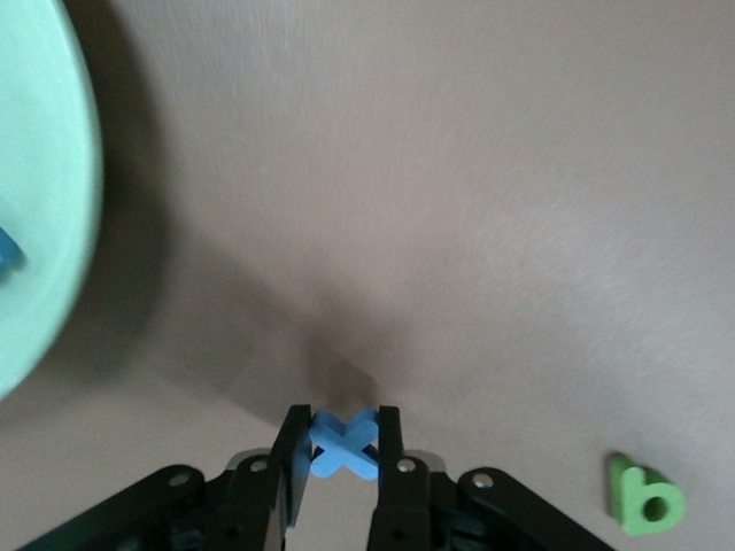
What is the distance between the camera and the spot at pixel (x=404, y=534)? 85 millimeters or so.
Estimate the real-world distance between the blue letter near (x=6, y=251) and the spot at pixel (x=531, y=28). approx 180 millimeters
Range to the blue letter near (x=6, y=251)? About 141 millimeters.
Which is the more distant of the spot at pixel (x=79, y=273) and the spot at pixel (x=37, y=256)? The spot at pixel (x=37, y=256).
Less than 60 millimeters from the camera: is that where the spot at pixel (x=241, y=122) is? no
